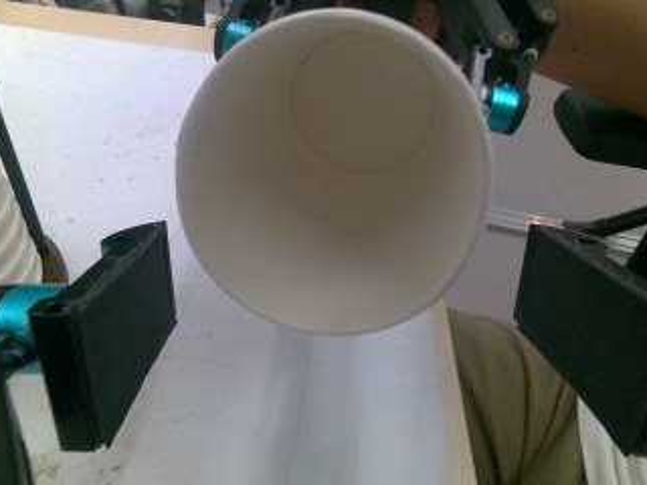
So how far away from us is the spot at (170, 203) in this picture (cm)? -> 29.2 cm
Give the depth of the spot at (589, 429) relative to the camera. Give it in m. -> 0.302 m
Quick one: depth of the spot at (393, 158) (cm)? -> 15.9 cm
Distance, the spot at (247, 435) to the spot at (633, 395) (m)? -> 0.161 m
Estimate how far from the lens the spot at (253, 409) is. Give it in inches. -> 8.0 in
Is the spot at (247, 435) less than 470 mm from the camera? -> yes
